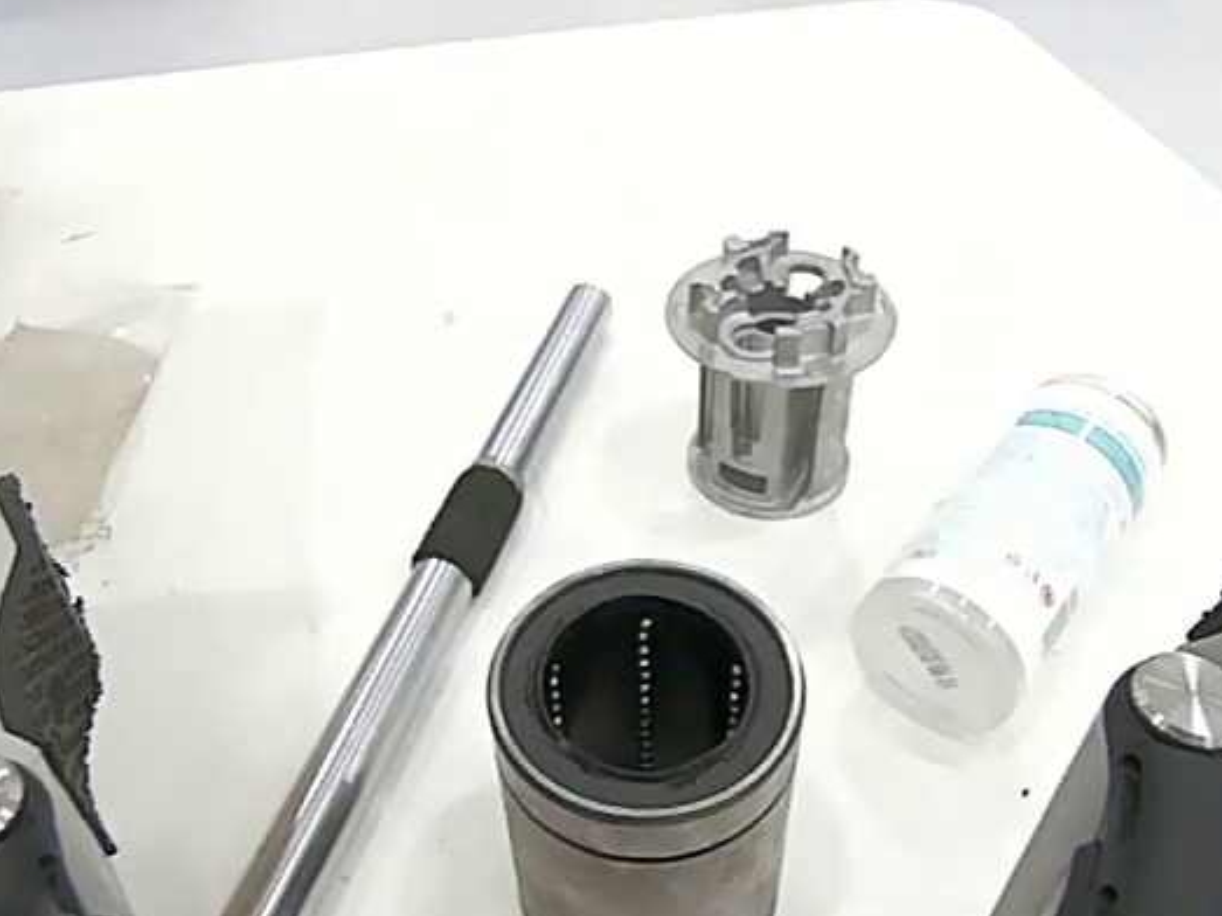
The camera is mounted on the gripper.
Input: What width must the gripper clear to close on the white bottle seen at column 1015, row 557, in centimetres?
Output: 3.7
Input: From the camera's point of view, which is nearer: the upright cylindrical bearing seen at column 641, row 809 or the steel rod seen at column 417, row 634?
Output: upright cylindrical bearing
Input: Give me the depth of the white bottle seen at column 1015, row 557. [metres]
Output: 0.232
